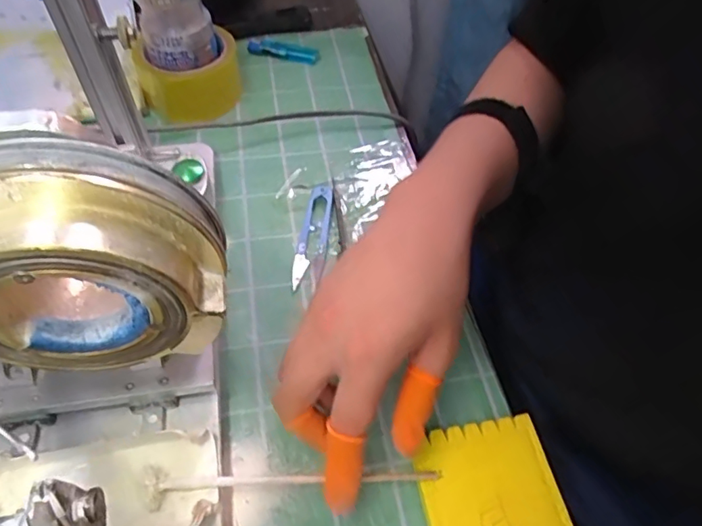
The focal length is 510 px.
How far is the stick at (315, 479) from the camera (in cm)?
29.8
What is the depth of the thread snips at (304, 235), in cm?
42.6
